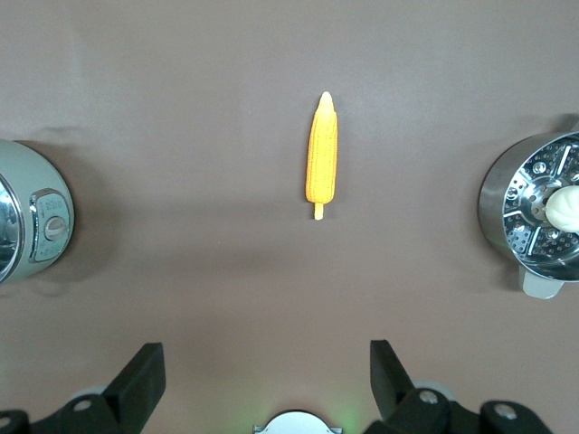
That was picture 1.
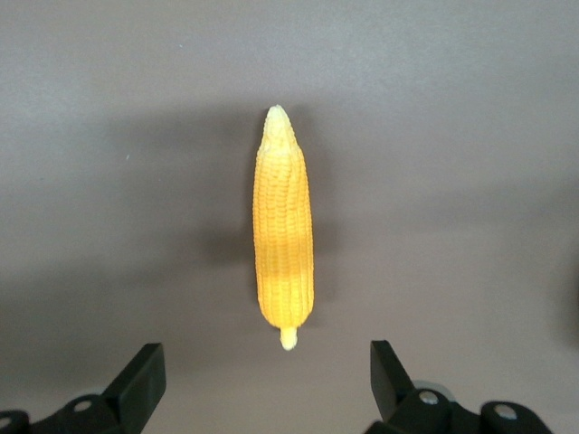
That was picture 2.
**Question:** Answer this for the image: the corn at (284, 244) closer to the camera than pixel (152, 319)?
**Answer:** yep

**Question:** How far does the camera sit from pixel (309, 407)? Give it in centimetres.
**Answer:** About 38.9 cm.

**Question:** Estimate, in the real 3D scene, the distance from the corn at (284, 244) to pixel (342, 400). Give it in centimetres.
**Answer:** ~22.0 cm

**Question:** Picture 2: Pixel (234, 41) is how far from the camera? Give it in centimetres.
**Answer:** Its depth is about 26.2 cm.

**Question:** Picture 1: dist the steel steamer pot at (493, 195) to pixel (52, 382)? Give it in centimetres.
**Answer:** Close to 93.4 cm.

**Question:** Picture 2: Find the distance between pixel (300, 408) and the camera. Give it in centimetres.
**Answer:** It's about 38.9 cm away.

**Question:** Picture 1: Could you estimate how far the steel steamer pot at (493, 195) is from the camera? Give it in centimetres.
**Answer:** 57.8 cm.

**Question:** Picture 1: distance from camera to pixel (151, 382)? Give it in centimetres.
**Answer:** Approximately 13.5 cm.

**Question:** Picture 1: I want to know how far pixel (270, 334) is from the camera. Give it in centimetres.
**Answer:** Its depth is about 68.6 cm.

